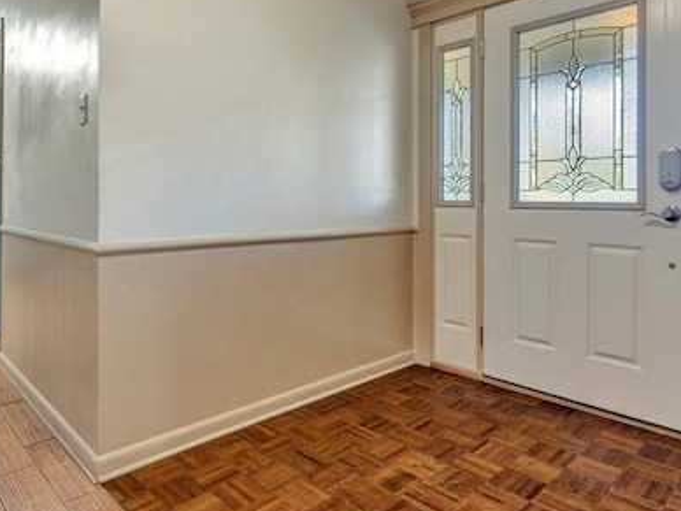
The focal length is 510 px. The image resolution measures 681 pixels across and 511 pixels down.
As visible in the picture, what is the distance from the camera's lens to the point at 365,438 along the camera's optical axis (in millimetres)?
2277

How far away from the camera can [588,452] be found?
225 centimetres

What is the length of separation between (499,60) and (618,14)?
22.1 inches

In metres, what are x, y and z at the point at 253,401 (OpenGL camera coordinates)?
(-0.40, -0.65, -2.36)

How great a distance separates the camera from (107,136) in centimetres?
175

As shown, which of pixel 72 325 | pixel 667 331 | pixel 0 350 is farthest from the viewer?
pixel 0 350

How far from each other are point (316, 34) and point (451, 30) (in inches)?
35.3

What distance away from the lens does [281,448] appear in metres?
2.14

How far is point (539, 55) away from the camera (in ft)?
8.60

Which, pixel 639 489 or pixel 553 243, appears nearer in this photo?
pixel 639 489

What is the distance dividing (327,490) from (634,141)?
196 centimetres

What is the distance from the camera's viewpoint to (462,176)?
3001mm

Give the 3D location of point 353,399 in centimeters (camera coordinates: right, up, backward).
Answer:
(5, -71, -269)

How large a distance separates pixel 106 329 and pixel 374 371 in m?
1.60

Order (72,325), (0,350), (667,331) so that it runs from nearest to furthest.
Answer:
(72,325), (667,331), (0,350)

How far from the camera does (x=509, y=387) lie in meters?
2.89

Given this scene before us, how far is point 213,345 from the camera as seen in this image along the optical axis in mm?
2166

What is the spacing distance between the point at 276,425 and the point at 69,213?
1.29 metres

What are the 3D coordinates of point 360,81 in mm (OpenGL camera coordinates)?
(105, 971, -2763)

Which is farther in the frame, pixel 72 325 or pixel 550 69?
pixel 550 69

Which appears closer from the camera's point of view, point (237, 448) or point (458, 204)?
point (237, 448)

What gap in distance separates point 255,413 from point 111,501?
740 mm

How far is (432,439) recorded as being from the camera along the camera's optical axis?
7.50ft
